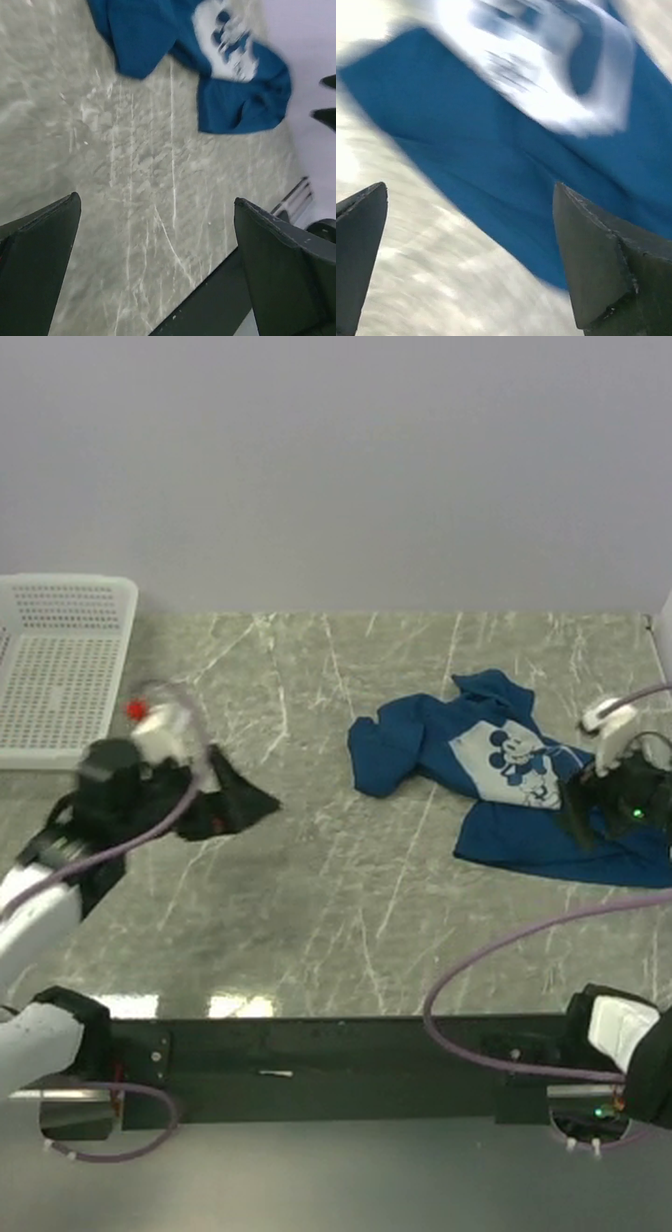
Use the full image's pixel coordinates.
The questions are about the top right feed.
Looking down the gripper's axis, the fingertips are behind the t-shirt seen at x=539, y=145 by 0.113 m.
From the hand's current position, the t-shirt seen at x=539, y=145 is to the right.
